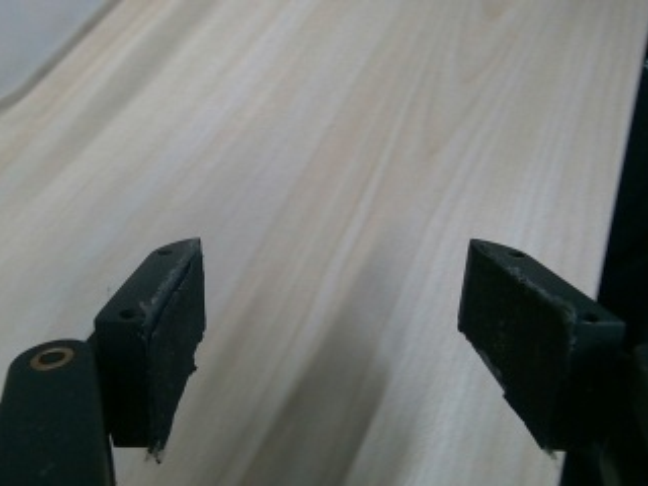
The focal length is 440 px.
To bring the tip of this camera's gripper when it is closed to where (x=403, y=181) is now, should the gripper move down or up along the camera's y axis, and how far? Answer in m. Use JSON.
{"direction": "up", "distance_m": 0.029}

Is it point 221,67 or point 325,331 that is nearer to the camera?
point 325,331

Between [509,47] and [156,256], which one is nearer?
[156,256]

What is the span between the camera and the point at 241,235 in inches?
5.40

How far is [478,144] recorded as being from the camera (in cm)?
16.8

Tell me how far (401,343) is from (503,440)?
38mm

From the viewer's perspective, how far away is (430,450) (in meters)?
0.123

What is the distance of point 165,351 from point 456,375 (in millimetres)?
93

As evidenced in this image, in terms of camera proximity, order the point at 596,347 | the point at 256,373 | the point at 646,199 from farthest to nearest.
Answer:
the point at 646,199 → the point at 256,373 → the point at 596,347

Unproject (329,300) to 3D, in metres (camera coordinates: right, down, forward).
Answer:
(0.001, 0.018, 0.134)

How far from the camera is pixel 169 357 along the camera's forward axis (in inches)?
2.76

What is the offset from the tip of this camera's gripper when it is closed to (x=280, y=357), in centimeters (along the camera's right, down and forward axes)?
(-1.5, 2.5, 1.1)

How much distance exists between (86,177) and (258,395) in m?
0.087

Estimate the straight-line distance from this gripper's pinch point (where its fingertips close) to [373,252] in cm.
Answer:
3.3

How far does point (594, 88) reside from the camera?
0.191 m

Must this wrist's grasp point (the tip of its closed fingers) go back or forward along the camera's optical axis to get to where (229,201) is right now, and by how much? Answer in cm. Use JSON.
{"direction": "forward", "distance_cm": 2.7}

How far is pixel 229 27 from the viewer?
16.9cm

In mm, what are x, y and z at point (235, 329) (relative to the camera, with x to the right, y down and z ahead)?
(-26, 25, 126)

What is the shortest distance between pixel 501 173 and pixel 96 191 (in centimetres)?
14.0

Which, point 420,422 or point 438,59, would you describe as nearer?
point 420,422

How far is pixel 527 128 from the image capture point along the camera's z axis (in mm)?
175

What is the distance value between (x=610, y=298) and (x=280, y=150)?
203mm

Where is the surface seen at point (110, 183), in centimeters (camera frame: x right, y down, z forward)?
(-6.8, -1.9, 13.6)

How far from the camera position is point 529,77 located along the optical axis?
0.612 feet

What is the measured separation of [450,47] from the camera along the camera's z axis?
18.5 cm

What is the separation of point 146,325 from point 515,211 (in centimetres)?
13.6

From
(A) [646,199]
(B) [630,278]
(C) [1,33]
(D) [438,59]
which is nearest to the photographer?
(C) [1,33]
